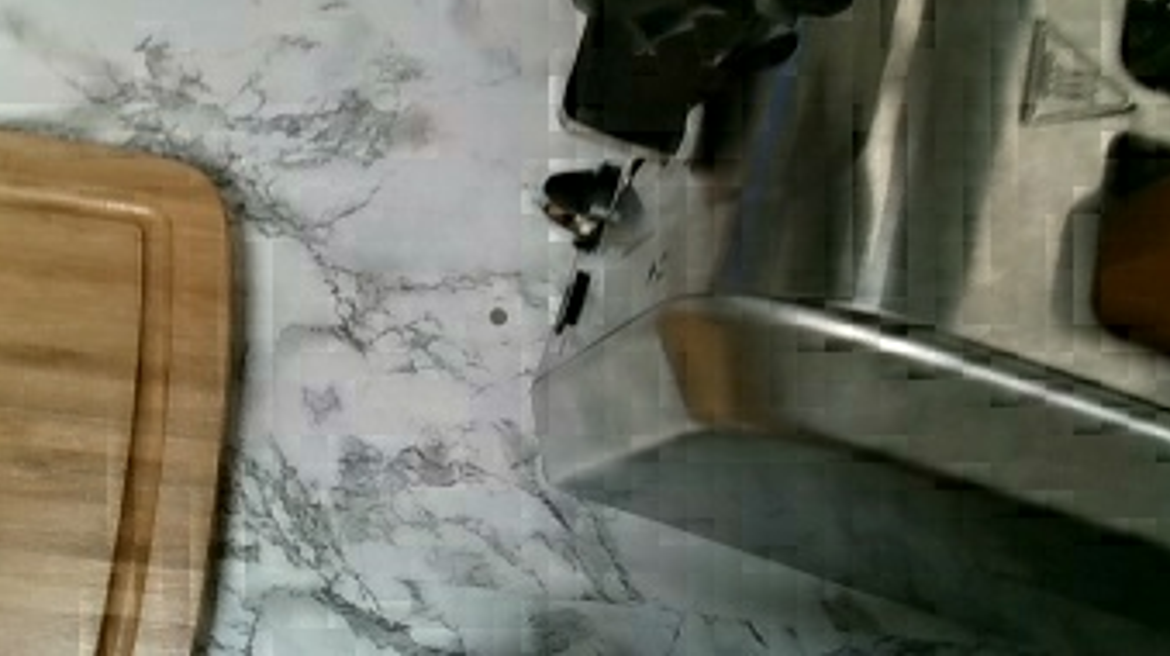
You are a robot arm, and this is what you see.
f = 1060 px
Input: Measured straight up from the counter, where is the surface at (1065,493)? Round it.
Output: 7 in
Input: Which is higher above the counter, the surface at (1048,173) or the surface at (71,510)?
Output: the surface at (1048,173)
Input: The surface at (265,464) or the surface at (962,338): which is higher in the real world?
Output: the surface at (962,338)
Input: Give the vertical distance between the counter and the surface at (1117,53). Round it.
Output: 7 in
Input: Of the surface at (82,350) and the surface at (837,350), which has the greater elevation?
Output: the surface at (837,350)
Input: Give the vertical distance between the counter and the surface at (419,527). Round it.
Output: 0 in
